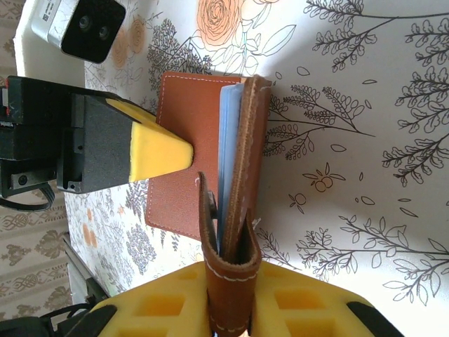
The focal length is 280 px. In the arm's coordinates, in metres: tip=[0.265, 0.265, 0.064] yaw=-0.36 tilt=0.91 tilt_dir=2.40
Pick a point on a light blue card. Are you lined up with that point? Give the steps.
Light blue card: at (229, 151)
Where the gripper would land if lowered vertically: (315, 233)
Offset right in the picture ~ 0.006 m (as if seen from straight overhead; perspective puts the point's pixel left of the landing spot)
Offset up in the picture ~ 0.042 m
Picture right, in the arm's axes = (cos(yaw), sin(yaw)) = (cos(-0.36), sin(-0.36)) = (0.936, -0.352)
Picture up, in the arm's axes = (-sin(yaw), cos(yaw)) = (0.352, 0.936)
Move = offset right * picture right + offset up * picture up = 0.006 * (0.936, -0.352) + 0.042 * (0.352, 0.936) = (0.020, 0.037) m
Goal = tip + move = (0.265, 0.265) + (0.020, 0.037) = (0.285, 0.302) m
Distance to move = sqrt(0.020**2 + 0.037**2) = 0.042 m
Lined up (within 0.02 m)? 0.042 >= 0.02, so no
